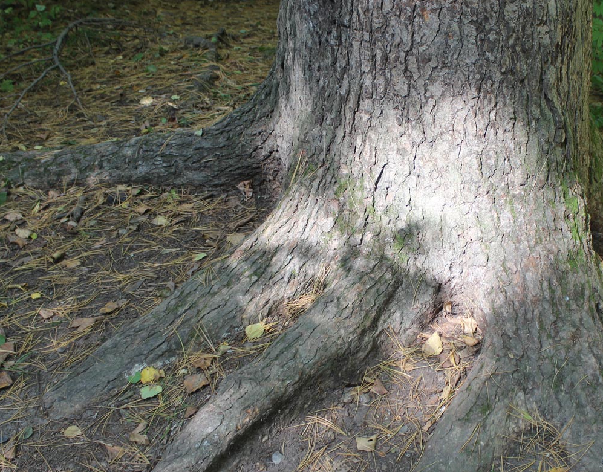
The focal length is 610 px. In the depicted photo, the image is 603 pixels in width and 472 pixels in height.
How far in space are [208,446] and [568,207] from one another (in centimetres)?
166

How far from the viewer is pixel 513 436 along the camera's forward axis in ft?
6.84

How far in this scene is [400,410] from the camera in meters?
2.27

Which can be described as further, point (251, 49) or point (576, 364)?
point (251, 49)

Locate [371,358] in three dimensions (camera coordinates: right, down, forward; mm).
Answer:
(277, 483, 2396)

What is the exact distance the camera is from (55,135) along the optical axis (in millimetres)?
4072

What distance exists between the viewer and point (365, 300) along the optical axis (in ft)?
7.91

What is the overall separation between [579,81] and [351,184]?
102 cm

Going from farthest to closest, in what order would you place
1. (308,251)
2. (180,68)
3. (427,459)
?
1. (180,68)
2. (308,251)
3. (427,459)

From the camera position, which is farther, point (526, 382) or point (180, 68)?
point (180, 68)

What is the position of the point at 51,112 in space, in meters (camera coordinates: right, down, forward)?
(-1.74, -0.86, 4.35)

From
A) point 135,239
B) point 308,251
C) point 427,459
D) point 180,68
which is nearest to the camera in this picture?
point 427,459

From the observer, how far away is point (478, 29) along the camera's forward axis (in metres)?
2.21

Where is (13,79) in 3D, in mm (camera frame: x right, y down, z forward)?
(-2211, -1200, 4825)

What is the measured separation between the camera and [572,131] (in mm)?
2460

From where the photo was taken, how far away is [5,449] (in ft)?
7.21

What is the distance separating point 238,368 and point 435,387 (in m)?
0.76

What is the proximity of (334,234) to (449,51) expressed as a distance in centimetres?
85

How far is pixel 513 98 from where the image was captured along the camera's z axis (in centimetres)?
230

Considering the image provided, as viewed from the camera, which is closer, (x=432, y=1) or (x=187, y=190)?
(x=432, y=1)

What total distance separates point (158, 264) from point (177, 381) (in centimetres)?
79

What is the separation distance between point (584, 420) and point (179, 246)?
1975 millimetres

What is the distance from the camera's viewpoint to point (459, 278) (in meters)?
2.45
